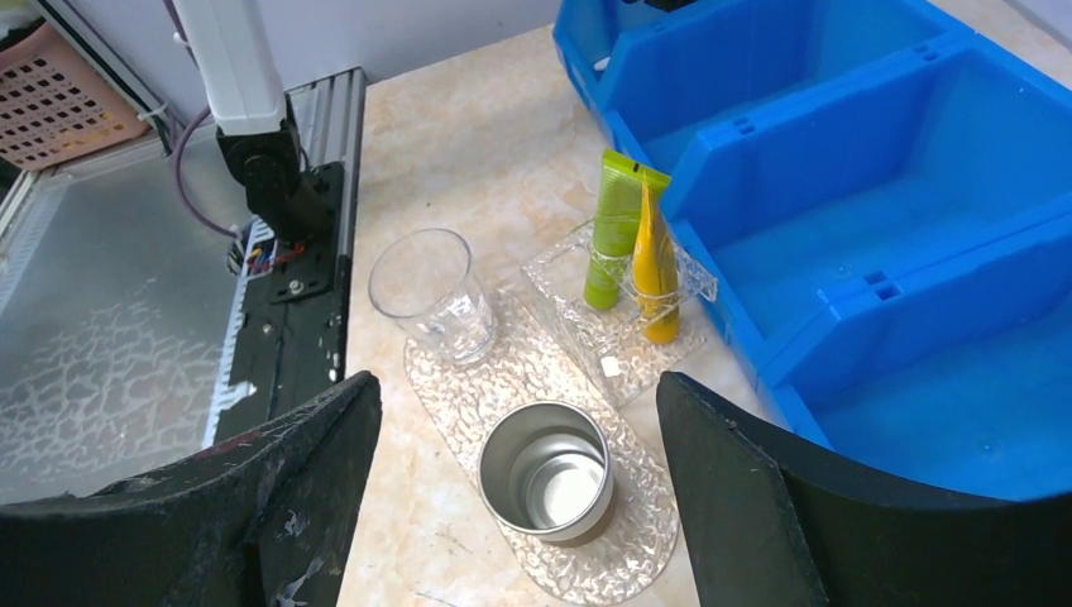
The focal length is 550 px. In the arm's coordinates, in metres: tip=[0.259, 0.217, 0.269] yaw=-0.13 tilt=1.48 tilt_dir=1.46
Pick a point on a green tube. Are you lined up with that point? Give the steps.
Green tube: at (623, 171)
Where the gripper would land if lowered straight down: (613, 559)
Gap right in the image ≈ 0.037 m
Gap up in the image ≈ 0.196 m
Image right, in the arm's axes = (cos(yaw), sin(yaw)) = (cos(-0.13), sin(-0.13)) = (0.992, -0.130)
Image up, in the arm's axes = (-sin(yaw), cos(yaw)) = (0.130, 0.992)
Move = gap right × image right + gap up × image up = 0.037 × (0.992, -0.130) + 0.196 × (0.130, 0.992) = (0.062, 0.190) m
New position = tip + move = (0.259, 0.217) + (0.062, 0.190) = (0.321, 0.407) m
Distance to move = √(0.062² + 0.190²) = 0.200 m
Lined up (within 0.02 m)? 0.200 ≥ 0.02, so no
